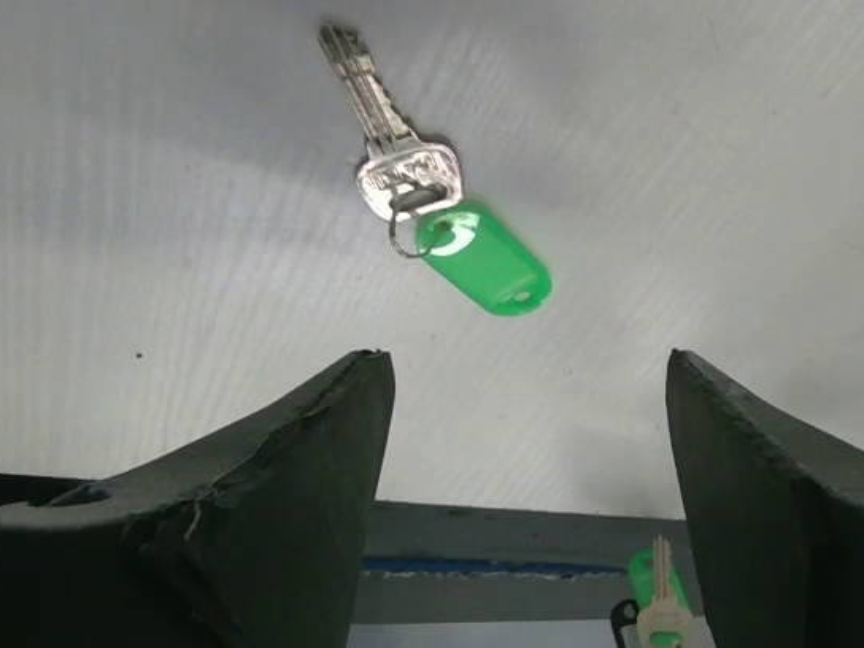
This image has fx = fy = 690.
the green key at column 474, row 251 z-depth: 186mm.
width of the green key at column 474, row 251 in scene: 22mm.
